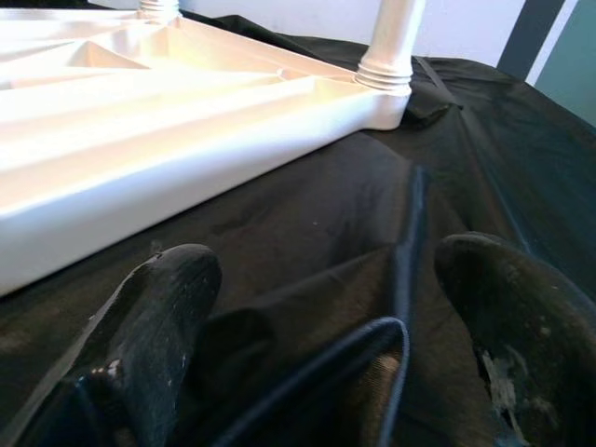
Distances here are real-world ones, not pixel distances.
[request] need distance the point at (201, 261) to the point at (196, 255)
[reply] About 0.002 m
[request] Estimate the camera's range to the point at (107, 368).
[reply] About 0.056 m
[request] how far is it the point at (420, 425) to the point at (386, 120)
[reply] About 0.233 m
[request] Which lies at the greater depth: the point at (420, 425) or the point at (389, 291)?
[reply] The point at (389, 291)
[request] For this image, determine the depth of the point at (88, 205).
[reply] About 0.128 m
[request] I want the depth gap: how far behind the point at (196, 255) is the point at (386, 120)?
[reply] About 0.199 m
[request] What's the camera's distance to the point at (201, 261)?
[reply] About 0.087 m
